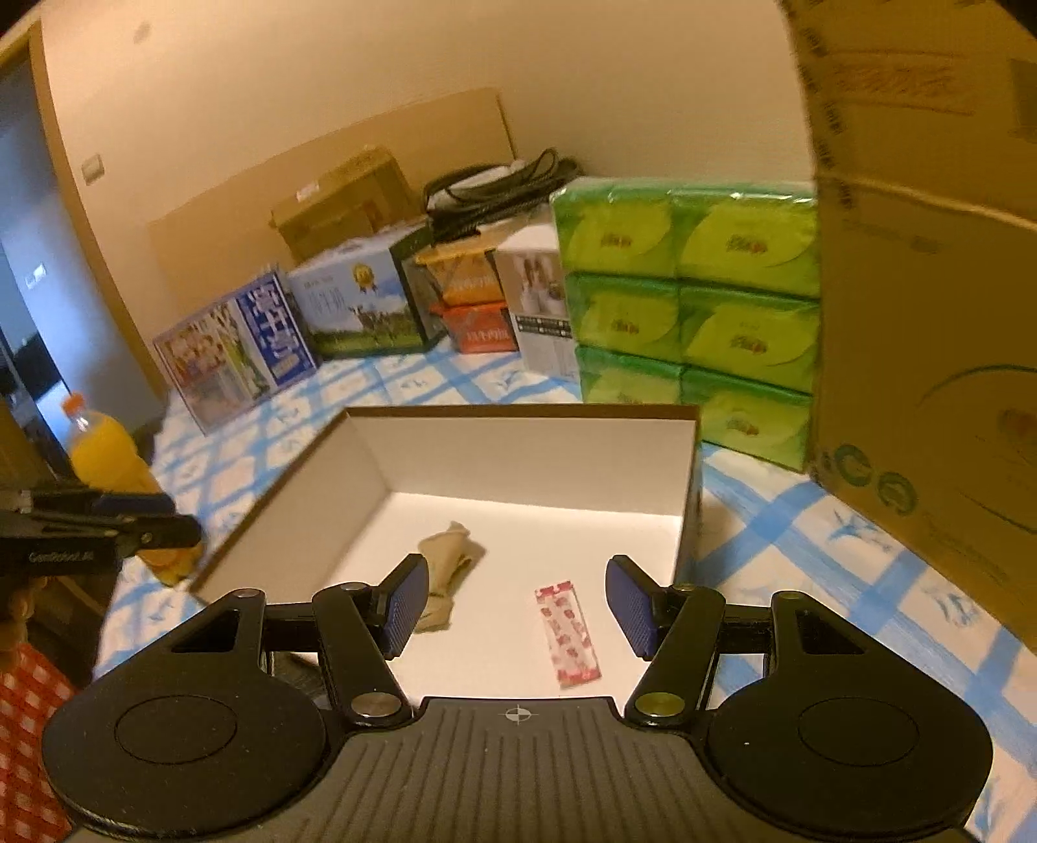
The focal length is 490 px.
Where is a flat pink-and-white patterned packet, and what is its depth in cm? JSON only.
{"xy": [568, 633], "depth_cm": 34.0}
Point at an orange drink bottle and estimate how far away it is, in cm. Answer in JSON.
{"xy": [111, 461], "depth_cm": 41.6}
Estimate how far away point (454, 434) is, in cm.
43.1
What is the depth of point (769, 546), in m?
0.35
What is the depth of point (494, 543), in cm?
43.3
